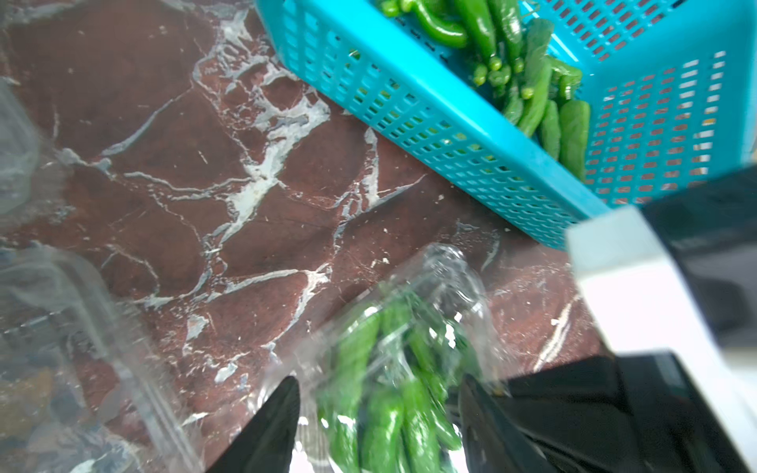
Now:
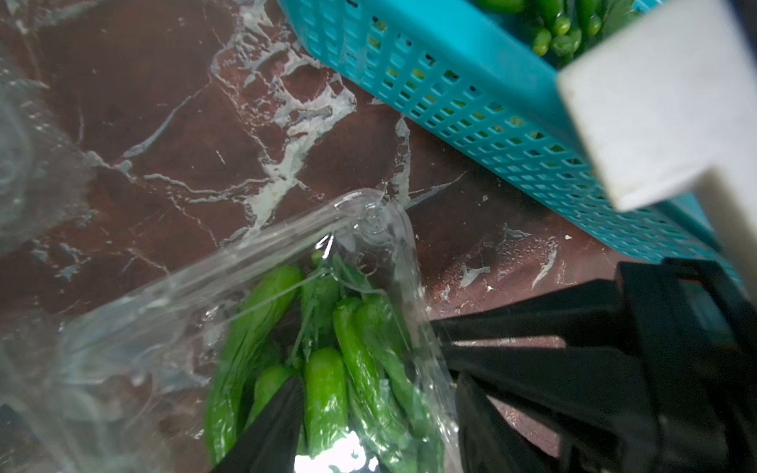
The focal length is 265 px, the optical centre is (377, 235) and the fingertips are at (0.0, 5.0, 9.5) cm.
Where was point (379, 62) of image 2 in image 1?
[351, 82]
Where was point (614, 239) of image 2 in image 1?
[539, 233]
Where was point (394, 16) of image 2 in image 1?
[369, 51]
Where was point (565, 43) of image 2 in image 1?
[498, 77]
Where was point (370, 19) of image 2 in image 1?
[347, 49]
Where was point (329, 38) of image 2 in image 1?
[307, 58]
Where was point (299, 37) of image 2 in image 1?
[278, 52]
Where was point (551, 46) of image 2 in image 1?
[488, 78]
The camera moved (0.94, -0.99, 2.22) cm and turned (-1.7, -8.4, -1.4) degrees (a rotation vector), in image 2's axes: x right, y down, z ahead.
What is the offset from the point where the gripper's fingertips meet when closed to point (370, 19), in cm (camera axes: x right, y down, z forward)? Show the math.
Same point in image 1: (347, 49)
Lens distortion: small
With the camera's turn undone = (347, 49) rotated by (1.7, 8.4, 1.4) degrees = (390, 38)
Shift in x = 390 - 370 = 20 px
Pixels from centre = 390 - 377 = 13 px
Depth = (focal length * move right - pixels from centre * move ahead) / shift = (265 * 0.94 - 13 * 2.22) / 20 = (249.1 - 28.86) / 20 = 220.24 / 20 = 11.0 cm
Right of the camera ≈ -0.3 cm
Down from the camera ≈ -8.4 cm
Offset = (right, down, depth) - fingertips = (-0.3, -8.4, 11.0) - (0.0, 5.0, 9.5) = (-0.3, -13.4, 1.5) cm
If I closed now, would that point be between the fingertips? no
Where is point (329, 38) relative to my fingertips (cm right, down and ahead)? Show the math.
Same point in image 1: (307, 58)
Lens distortion: small
With the camera's turn undone = (307, 58) rotated by (1.7, 8.4, 1.4) degrees = (351, 50)
Shift in x = 351 - 329 = 22 px
Pixels from centre = 351 - 377 = -26 px
Depth = (focal length * move right - pixels from centre * move ahead) / shift = (265 * 0.94 - (-26) * 2.22) / 22 = (249.1 - (-57.72)) / 22 = 306.82 / 22 = 13.9 cm
Right of the camera ≈ -2.6 cm
Down from the camera ≈ -9.6 cm
Offset = (right, down, depth) - fingertips = (-2.6, -9.6, 13.9) - (0.0, 5.0, 9.5) = (-2.6, -14.6, 4.4) cm
If I closed now, would that point be between the fingertips? no
